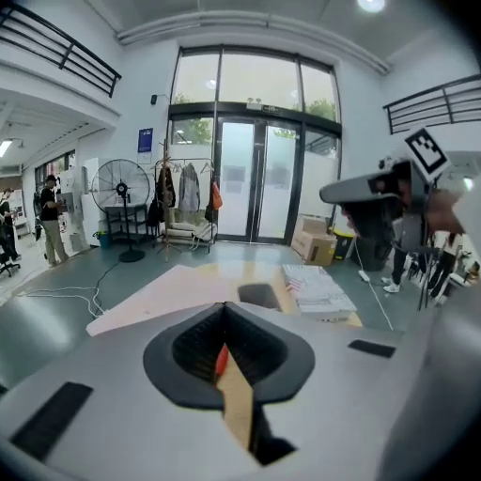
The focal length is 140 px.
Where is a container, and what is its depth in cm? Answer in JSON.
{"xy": [259, 295], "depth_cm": 31.0}
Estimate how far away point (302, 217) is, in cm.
225.9
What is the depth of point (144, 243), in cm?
243.7
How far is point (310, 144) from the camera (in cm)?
221.9
